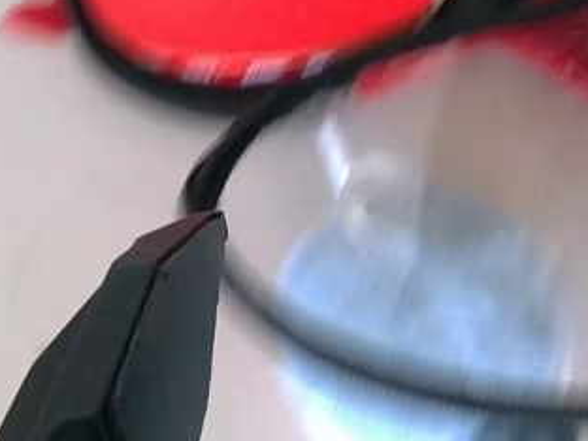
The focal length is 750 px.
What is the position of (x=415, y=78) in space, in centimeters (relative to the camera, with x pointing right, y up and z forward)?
(5.1, 6.0, 30.9)

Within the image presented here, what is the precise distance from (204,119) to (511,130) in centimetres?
12.5

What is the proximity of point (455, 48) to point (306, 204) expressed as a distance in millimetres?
98

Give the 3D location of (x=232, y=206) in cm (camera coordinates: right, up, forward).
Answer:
(-2.2, 0.6, 28.8)

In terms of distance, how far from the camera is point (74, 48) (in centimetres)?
33.5

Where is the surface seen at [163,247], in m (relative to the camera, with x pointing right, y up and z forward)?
(-0.018, -0.004, 0.108)

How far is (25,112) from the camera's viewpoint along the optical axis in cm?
31.7

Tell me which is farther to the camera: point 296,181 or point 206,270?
point 296,181

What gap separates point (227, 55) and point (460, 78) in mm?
98

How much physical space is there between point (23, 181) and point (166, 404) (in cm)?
22.6

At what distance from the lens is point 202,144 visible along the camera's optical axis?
304 mm

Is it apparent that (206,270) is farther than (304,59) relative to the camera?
No

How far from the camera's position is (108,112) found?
1.034 ft

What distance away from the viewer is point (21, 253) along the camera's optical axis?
284 millimetres

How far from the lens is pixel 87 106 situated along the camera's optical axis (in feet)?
1.042

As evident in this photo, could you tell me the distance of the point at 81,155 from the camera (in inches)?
12.00

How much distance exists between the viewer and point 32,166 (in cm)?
30.4

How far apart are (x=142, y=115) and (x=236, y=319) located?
10.1 cm

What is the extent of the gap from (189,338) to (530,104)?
230 mm

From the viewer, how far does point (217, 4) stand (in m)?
0.328
